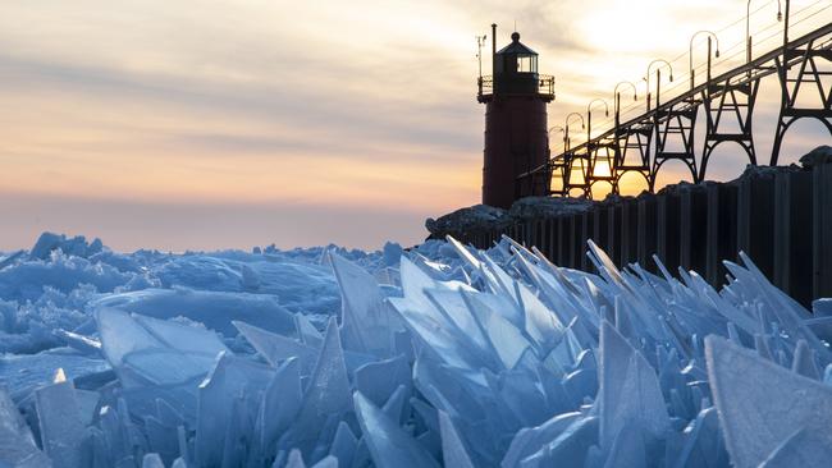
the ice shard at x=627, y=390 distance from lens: 4821 mm
